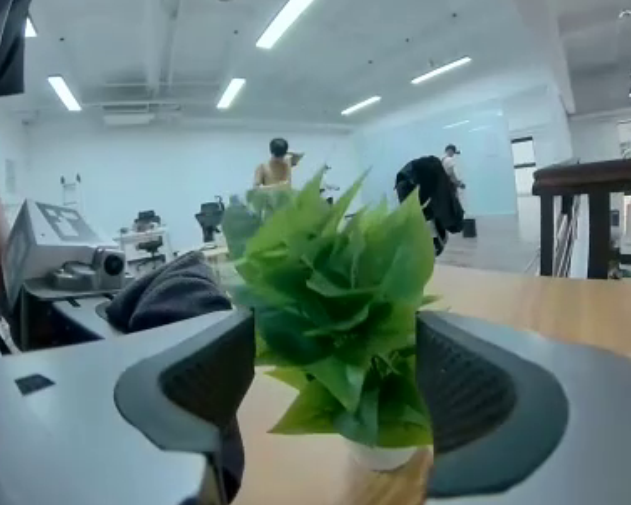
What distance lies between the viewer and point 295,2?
1.52m

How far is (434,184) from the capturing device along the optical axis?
1.76 m

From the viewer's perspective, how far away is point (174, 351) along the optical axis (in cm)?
6.7

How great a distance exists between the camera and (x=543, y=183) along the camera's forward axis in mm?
528

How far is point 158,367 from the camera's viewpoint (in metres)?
0.06

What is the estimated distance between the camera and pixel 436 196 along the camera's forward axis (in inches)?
70.30

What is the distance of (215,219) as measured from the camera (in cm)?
412.0
